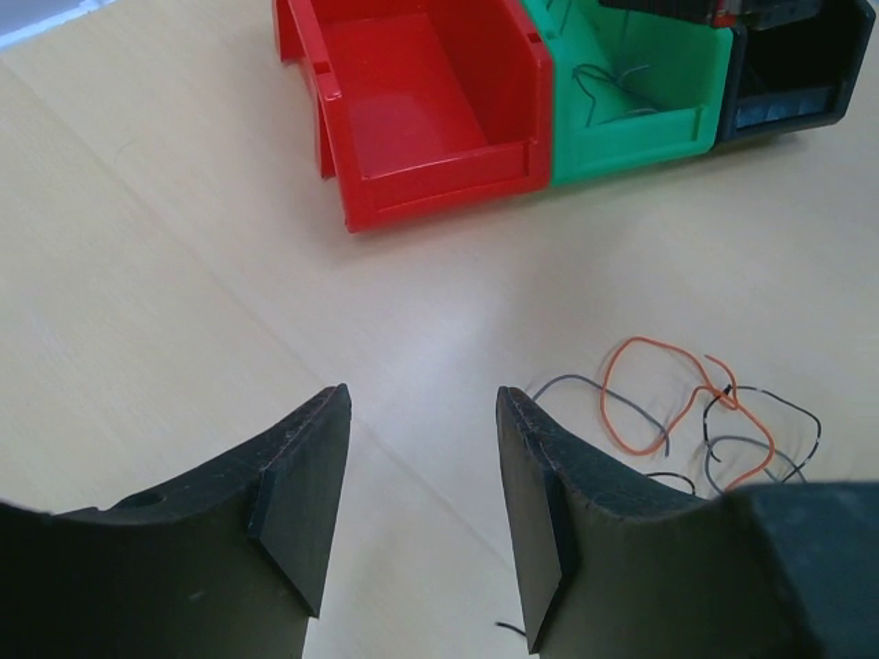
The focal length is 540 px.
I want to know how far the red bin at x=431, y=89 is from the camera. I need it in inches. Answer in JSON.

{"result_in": 13.8}

